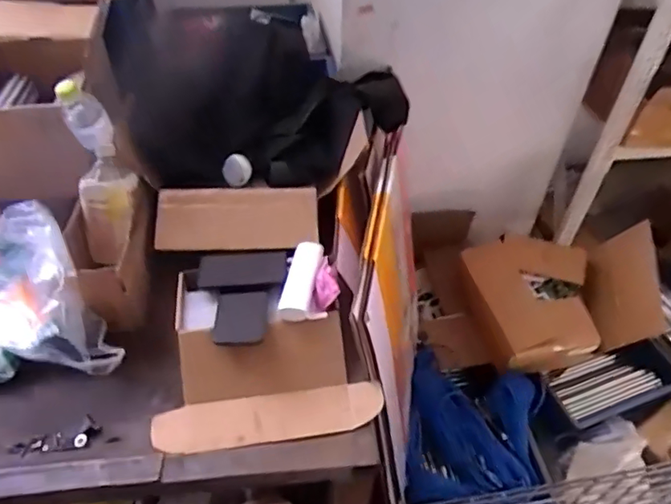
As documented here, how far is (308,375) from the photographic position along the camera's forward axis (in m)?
0.86

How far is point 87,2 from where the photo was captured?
1.15 meters

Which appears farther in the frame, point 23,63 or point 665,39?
point 665,39

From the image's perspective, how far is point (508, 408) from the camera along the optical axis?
56.40 inches

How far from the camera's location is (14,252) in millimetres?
901

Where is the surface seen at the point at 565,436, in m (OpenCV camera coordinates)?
(0.633, 0.507, 1.487)

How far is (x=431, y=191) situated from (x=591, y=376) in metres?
0.80

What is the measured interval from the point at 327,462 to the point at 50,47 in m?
0.94

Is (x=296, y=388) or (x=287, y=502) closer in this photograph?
(x=296, y=388)

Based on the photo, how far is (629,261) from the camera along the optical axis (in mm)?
1532

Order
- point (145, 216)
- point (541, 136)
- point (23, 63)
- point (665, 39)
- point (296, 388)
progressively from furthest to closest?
1. point (541, 136)
2. point (665, 39)
3. point (23, 63)
4. point (145, 216)
5. point (296, 388)

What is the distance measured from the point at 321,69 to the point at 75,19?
0.55 metres

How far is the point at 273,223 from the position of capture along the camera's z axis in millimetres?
985

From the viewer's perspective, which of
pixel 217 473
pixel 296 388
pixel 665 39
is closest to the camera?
pixel 217 473

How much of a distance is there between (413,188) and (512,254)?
477mm

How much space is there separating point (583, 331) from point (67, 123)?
1.32 m

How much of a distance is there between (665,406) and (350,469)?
1.28 metres

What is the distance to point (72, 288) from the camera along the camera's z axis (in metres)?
0.81

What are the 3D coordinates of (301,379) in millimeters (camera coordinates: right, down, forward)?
(-54, 203, 861)

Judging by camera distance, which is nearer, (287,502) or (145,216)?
(145,216)

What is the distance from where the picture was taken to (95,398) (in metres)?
0.86

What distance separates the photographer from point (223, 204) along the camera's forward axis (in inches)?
38.79

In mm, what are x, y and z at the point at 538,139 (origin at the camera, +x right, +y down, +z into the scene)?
(690, -382, 1829)
